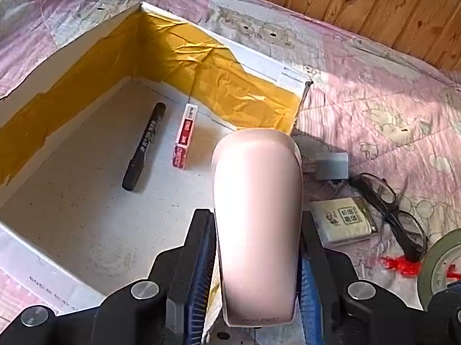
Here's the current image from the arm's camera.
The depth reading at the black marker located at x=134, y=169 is 14.8 inches.
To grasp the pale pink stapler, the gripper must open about 0.9 inches.
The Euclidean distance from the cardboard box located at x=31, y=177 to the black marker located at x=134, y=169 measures 4.5 inches.
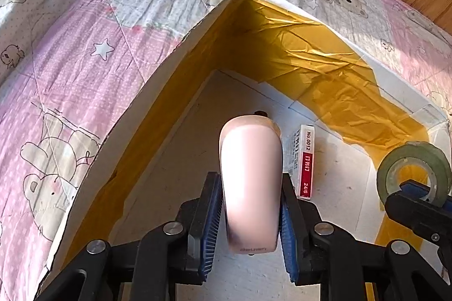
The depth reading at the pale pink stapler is 3.7 inches.
